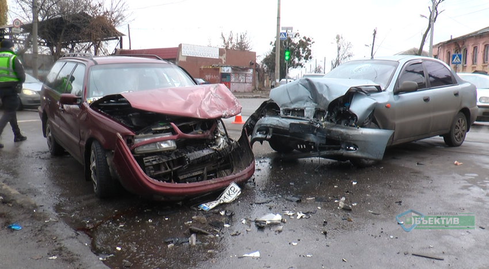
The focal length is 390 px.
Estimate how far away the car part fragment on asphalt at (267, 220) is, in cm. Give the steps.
Opposite edges: (254, 222), (282, 217)
True size ≈ 27.7 cm
Size in the image = √((282 − 254)² + (222 − 217)²) = 28 px
Distance = focal length × true size / size in the image = 390 × 27.7 / 28 = 385.8 cm
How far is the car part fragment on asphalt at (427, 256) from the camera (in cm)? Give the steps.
Opposite edges: (411, 253), (444, 259)
True size ≈ 26.9 cm
Size in the image = √((444 − 411)² + (259 − 253)²) = 34 px
Distance = focal length × true size / size in the image = 390 × 26.9 / 34 = 308.6 cm
